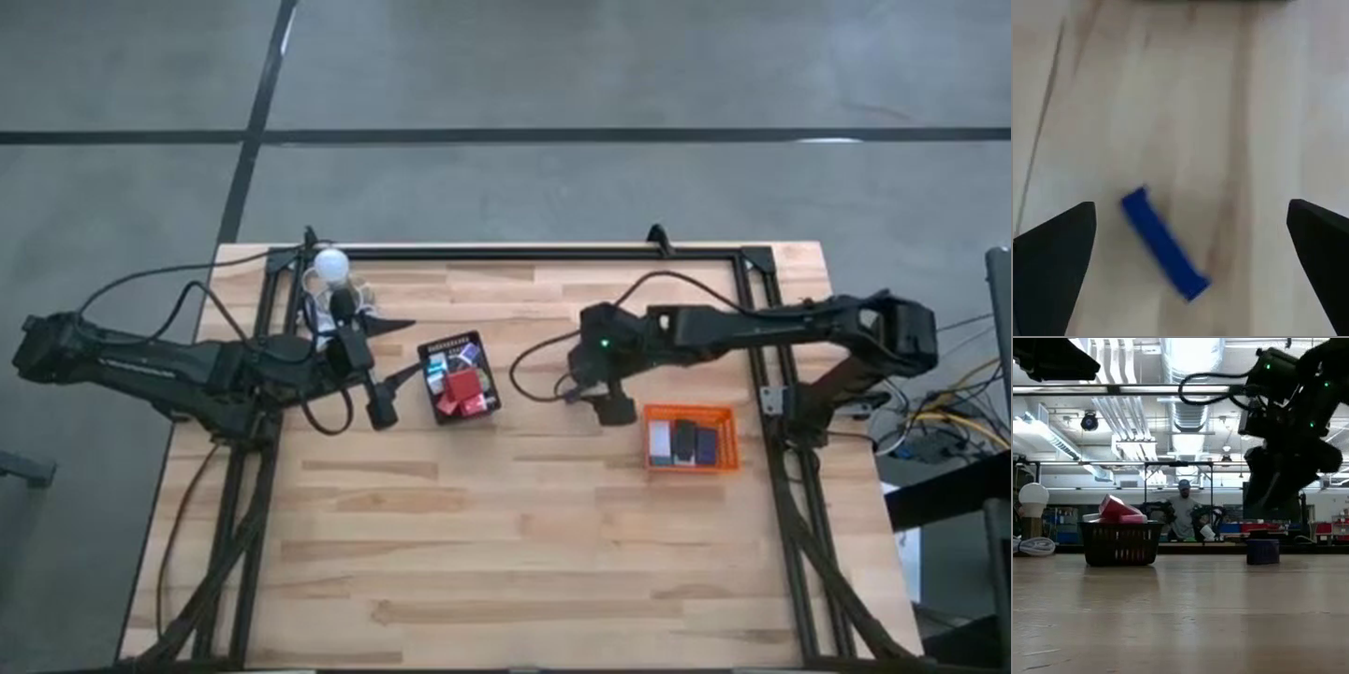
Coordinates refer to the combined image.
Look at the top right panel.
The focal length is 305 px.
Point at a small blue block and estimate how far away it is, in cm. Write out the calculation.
Location: (1164, 245)
Endpoints: (1129, 193), (1199, 295)
Size in pixels = sqrt((1199 - 1129)^2 + (295 - 193)^2) = 124 px
True size ≈ 7.1 cm
Depth = focal length * true size / size in pixels = 305 * 7.1 / 124 = 17.5 cm
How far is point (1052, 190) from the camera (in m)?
0.183
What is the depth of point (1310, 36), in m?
0.247
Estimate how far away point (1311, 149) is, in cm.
22.8
